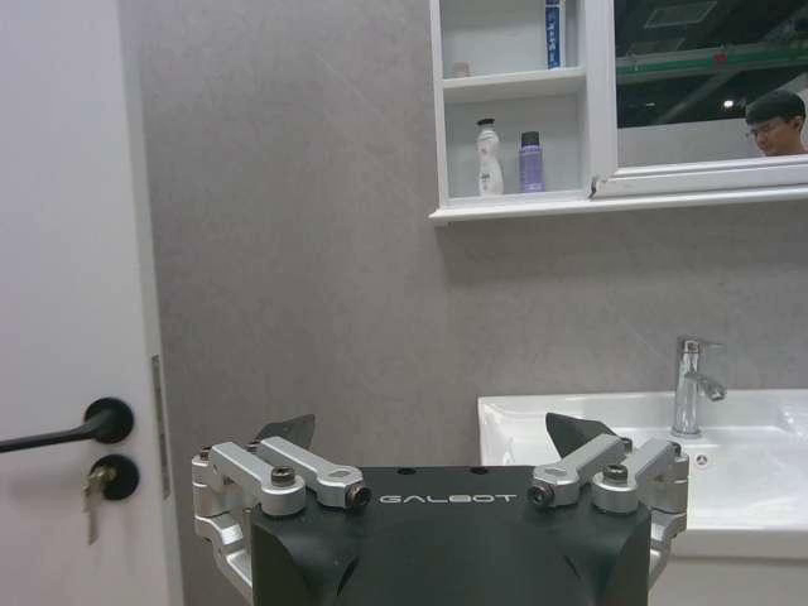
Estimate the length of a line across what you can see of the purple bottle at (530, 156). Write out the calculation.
Actual size ≈ 11.2 cm
Edge pixels: (530, 131), (532, 191)
Apparent size = sqrt((532 - 530)^2 + (191 - 131)^2) = 60 px
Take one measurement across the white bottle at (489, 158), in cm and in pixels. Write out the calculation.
Actual size ≈ 13.5 cm
Edge pixels: (488, 119), (491, 194)
Apparent size = sqrt((491 - 488)^2 + (194 - 119)^2) = 75 px
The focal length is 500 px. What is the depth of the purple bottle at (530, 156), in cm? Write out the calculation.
Depth = focal length * actual size / apparent size = 500 * 11.2 / 60 = 93.3 cm
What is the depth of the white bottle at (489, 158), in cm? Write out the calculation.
Depth = focal length * actual size / apparent size = 500 * 13.5 / 75 = 90.0 cm
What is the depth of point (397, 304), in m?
1.054
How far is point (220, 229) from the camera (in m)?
1.085
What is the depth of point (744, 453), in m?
0.881
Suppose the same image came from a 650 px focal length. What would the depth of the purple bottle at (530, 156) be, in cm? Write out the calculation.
Depth = focal length * actual size / apparent size = 650 * 11.2 / 60 = 121.3 cm
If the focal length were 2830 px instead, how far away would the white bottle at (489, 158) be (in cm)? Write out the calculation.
Depth = focal length * actual size / apparent size = 2830 * 13.5 / 75 = 509.4 cm
